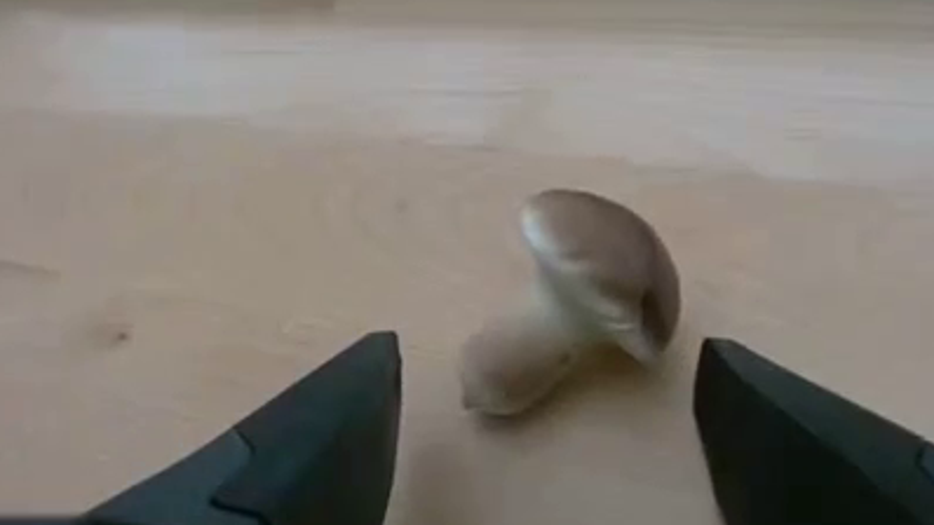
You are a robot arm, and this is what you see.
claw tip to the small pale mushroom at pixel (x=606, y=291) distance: 13 mm
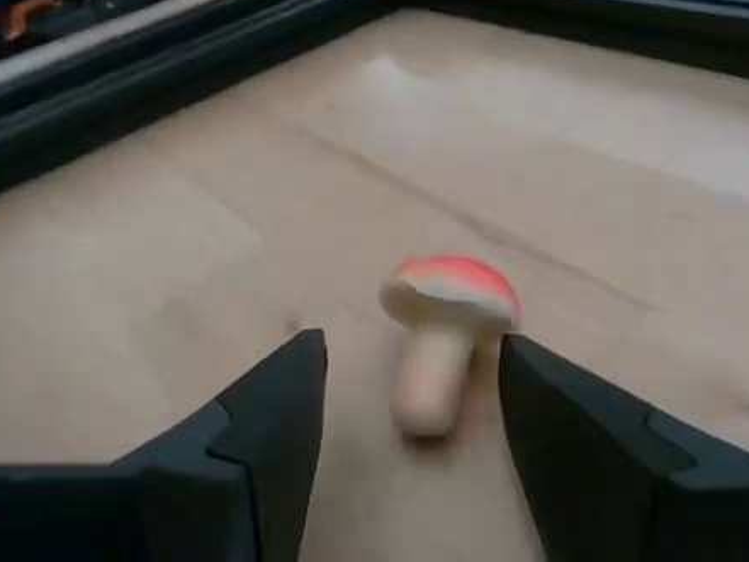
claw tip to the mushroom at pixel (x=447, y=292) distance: 15 mm
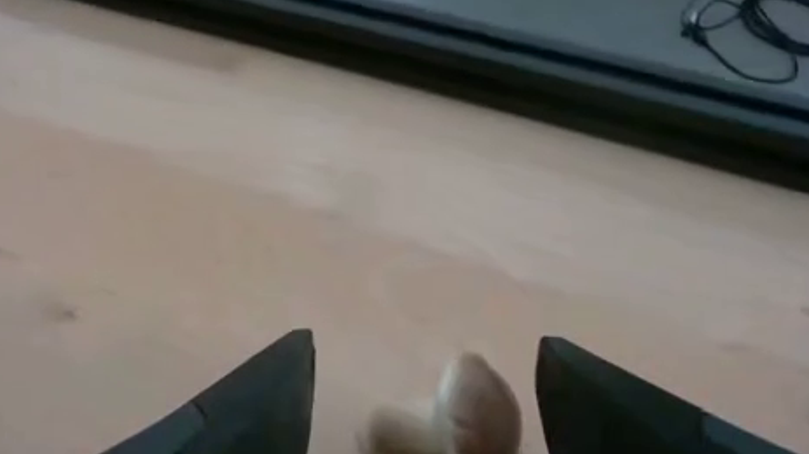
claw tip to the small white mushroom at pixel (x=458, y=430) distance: 28 mm
